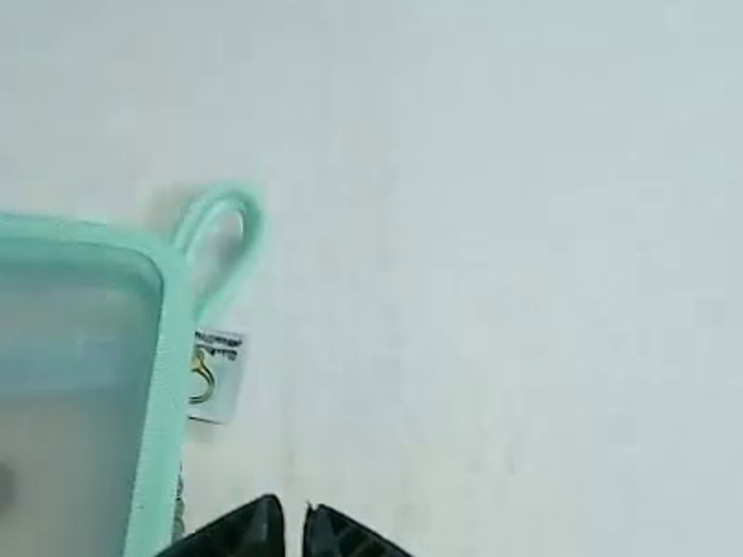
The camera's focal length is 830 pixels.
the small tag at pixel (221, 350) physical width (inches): 0.6
